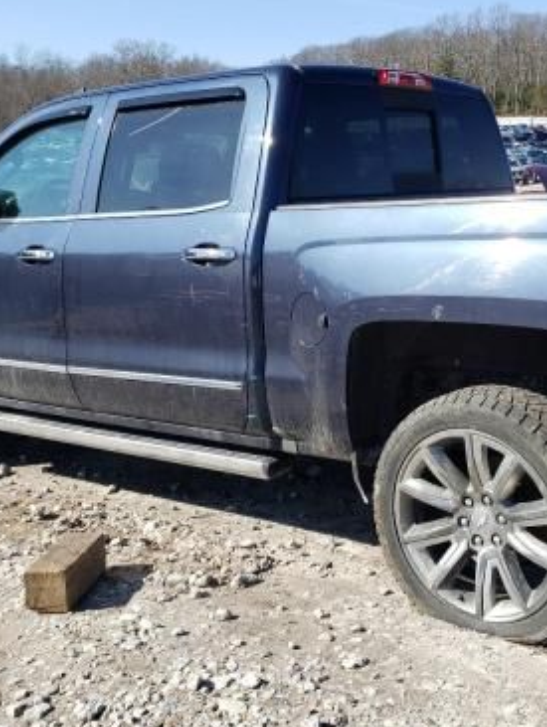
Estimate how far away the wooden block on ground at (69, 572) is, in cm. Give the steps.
Opposite edges: (100, 531), (32, 610)
True size: about 38.5 cm
Size in the image = sqrt((100 - 32)^2 + (610 - 531)^2) = 104 px
Focal length: about 970 px
Depth = focal length * true size / size in the image = 970 * 38.5 / 104 = 359.1 cm
